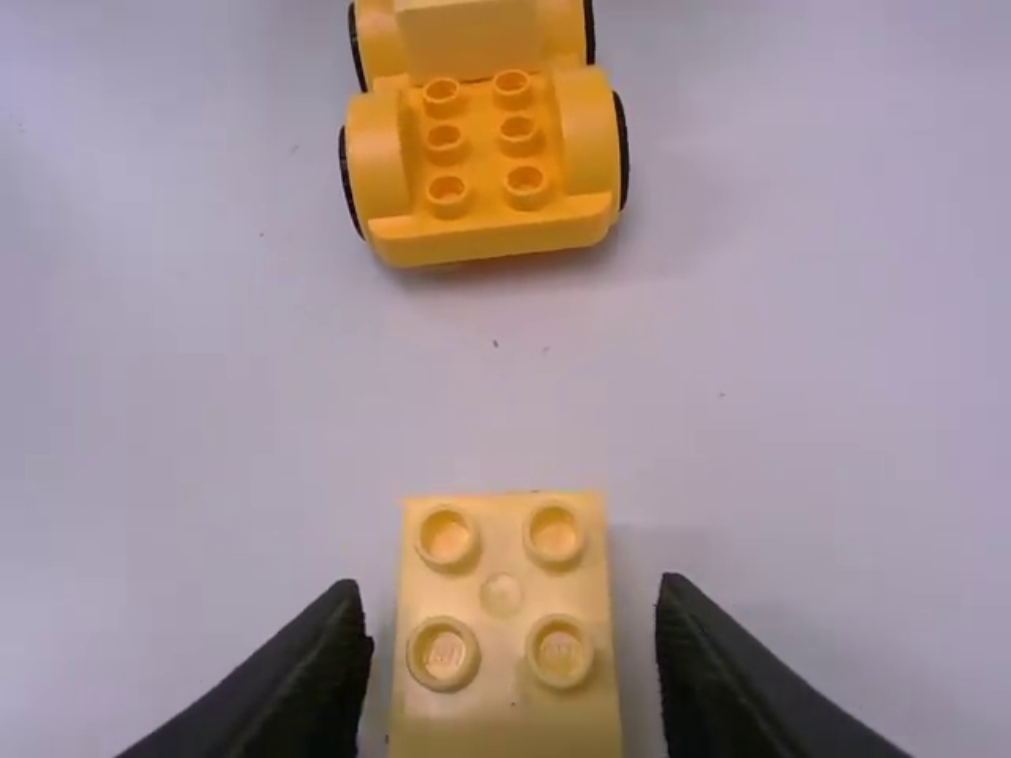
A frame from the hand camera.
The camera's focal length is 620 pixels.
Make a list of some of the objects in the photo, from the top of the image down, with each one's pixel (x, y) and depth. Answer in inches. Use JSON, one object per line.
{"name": "light yellow toy block", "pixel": [395, 43], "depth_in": 5.8}
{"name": "yellow toy car", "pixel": [477, 128], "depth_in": 5.4}
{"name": "light yellow toy block", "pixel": [504, 648], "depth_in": 3.4}

